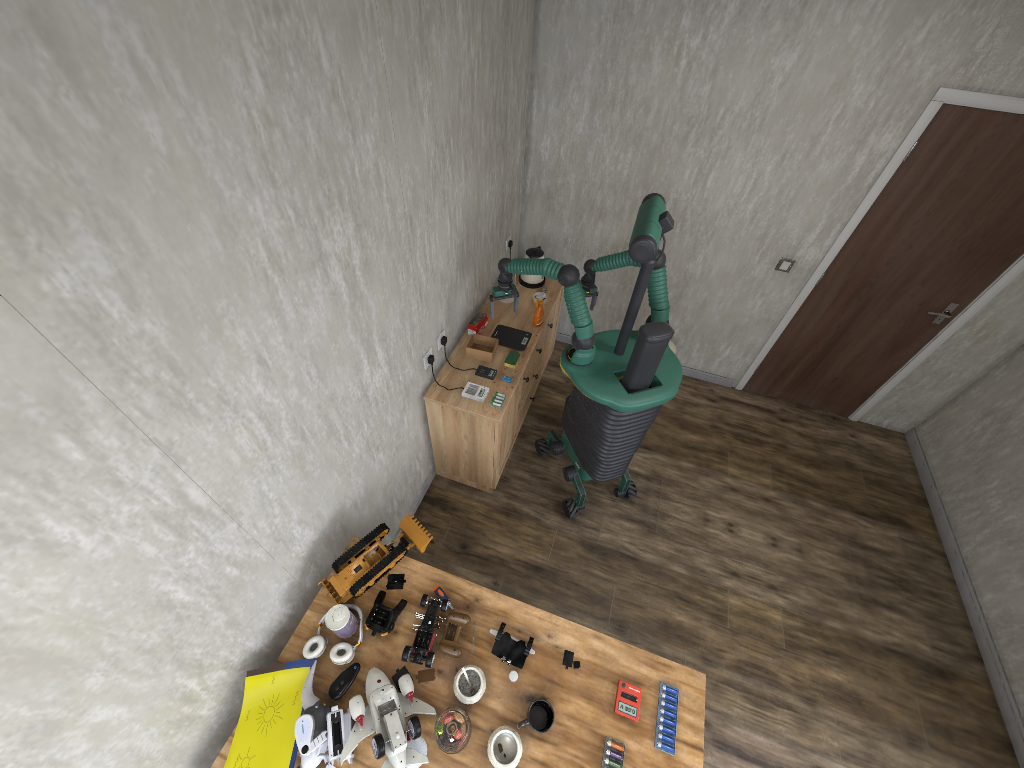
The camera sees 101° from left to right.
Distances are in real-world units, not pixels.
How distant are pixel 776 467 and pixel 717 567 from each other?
93.7cm

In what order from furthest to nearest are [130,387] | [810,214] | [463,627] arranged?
[810,214], [463,627], [130,387]

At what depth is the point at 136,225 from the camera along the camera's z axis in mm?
729

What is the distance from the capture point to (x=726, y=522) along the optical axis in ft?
8.665

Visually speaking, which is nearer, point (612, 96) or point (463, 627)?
point (463, 627)

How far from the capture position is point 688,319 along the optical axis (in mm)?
3126

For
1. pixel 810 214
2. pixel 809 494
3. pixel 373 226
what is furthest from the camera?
pixel 809 494

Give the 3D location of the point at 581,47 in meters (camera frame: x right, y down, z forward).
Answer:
(0.365, -1.765, 2.215)

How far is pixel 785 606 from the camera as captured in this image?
91.77 inches

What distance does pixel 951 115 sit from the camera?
194.2 cm

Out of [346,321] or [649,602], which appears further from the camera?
[649,602]

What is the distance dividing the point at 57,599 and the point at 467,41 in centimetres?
201.7

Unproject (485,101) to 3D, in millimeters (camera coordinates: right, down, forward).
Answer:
(-120, -1284, 1919)

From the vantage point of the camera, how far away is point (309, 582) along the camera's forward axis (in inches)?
64.27

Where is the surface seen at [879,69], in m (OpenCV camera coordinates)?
(1.666, -1.426, 1.914)

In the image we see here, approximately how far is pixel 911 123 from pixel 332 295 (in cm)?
272.2

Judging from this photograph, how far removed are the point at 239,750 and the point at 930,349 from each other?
3.987 m

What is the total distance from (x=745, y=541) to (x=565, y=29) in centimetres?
304.0

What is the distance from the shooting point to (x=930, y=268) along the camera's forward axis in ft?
7.847

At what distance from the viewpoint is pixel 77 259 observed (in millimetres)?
665

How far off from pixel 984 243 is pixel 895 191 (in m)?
0.562

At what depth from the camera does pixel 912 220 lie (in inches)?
89.17
